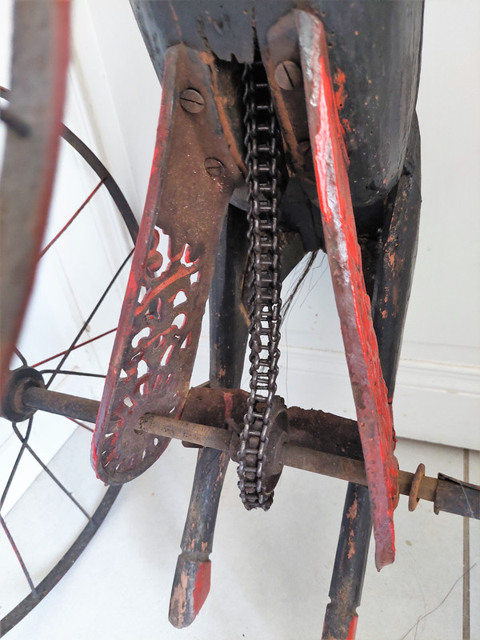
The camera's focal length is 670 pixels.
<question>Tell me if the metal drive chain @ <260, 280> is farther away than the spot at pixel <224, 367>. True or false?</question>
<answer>false</answer>
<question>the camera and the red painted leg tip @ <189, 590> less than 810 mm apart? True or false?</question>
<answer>true</answer>
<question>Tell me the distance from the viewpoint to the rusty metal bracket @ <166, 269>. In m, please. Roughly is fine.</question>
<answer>0.34 m</answer>
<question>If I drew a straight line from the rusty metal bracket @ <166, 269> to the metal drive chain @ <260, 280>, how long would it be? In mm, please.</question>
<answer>59 mm</answer>
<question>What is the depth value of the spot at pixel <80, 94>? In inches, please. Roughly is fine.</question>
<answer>20 in</answer>
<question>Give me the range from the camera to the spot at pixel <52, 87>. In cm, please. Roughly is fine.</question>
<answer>15 cm</answer>
